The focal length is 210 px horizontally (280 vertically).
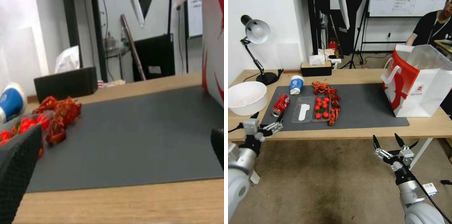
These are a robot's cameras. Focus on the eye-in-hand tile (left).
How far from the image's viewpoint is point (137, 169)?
26.8 cm

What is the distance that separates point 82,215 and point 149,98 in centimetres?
38.9

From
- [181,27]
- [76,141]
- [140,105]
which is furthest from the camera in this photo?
[181,27]

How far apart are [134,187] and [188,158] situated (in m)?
0.08

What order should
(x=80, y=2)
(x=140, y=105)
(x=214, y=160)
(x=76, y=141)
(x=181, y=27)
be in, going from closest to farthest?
(x=214, y=160) → (x=76, y=141) → (x=140, y=105) → (x=80, y=2) → (x=181, y=27)

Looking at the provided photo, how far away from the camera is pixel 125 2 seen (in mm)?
2700

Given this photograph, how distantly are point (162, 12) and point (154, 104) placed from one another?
2.39m

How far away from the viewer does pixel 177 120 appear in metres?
0.39

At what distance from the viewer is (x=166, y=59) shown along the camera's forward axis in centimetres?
266.5

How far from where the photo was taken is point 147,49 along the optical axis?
2763 millimetres

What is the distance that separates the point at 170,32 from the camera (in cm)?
265.8

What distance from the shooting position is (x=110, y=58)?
1.92 meters

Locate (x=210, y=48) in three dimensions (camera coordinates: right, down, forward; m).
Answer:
(0.195, -0.094, 0.412)

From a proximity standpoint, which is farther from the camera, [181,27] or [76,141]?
[181,27]

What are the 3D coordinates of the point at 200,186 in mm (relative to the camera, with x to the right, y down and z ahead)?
(94, 59, 216)

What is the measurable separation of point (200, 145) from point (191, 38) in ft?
7.95

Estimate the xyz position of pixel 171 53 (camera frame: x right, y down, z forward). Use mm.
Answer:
(754, -557, 2624)

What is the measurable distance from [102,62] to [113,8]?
142.1cm

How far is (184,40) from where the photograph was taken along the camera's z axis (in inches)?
103.66

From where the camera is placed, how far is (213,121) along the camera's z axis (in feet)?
1.15

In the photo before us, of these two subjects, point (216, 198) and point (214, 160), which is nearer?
point (216, 198)

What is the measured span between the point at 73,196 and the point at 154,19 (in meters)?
2.69

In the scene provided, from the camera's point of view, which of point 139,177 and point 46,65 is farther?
point 46,65
